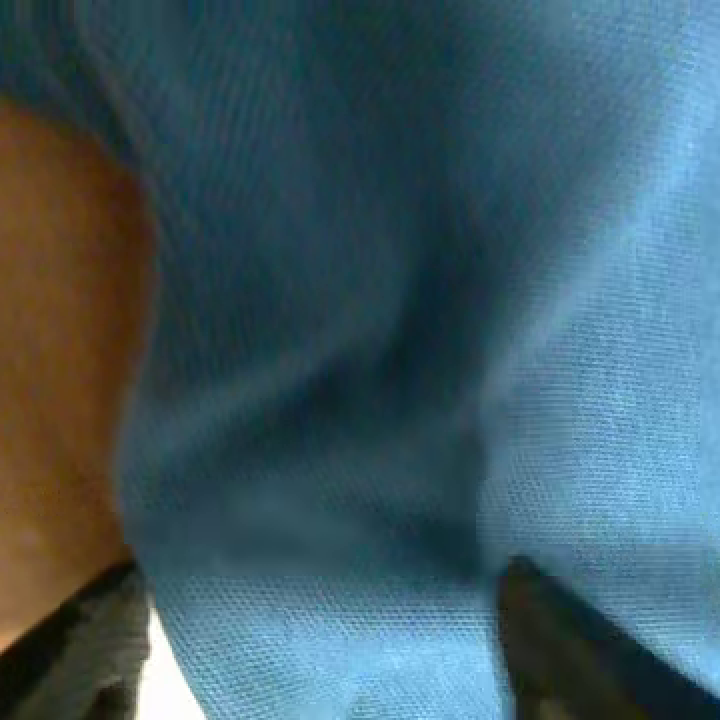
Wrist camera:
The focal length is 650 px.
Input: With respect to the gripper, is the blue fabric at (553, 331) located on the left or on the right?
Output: right
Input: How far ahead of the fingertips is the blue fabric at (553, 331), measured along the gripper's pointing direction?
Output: approx. 1.9cm
